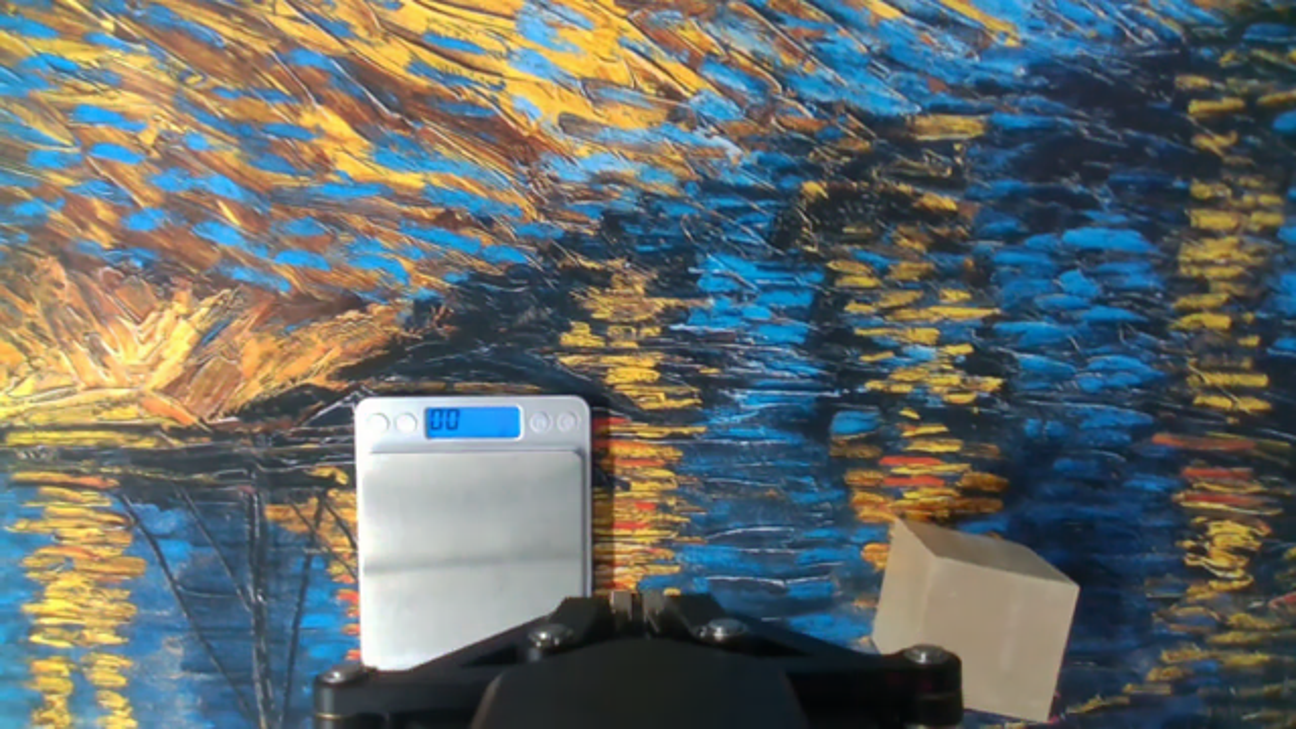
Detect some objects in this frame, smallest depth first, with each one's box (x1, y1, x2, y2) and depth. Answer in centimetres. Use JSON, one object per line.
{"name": "brown cardboard box", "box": [873, 522, 1079, 721], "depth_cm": 36.3}
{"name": "silver digital scale", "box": [354, 397, 591, 670], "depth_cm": 40.7}

